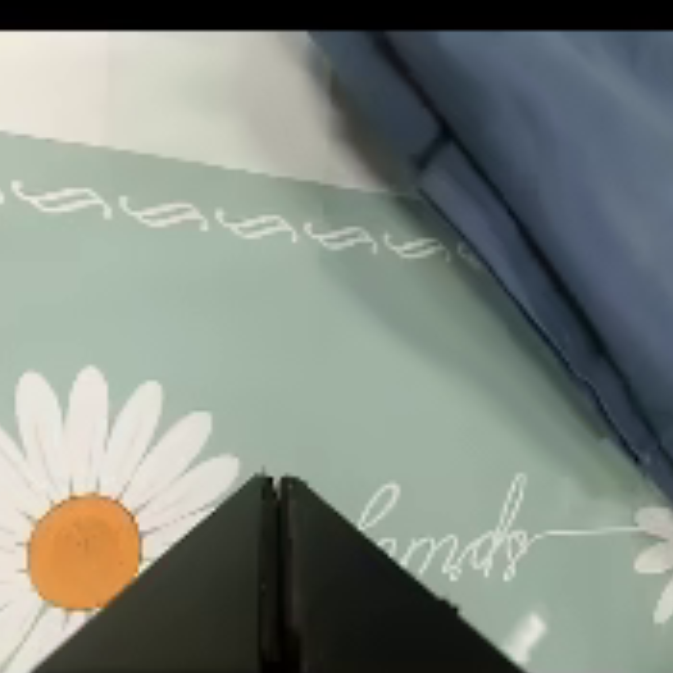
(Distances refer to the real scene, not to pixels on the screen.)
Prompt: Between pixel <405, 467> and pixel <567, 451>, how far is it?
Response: 8.4 cm

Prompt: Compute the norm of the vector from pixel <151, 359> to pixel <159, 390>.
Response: 1.1 cm

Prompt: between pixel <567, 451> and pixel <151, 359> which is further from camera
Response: pixel <567, 451>

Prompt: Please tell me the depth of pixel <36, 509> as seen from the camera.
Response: 28.5 cm

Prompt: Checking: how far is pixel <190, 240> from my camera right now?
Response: 31.5 cm

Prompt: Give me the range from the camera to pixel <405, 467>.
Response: 35.9 cm

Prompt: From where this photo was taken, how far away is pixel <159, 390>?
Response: 30.8 cm

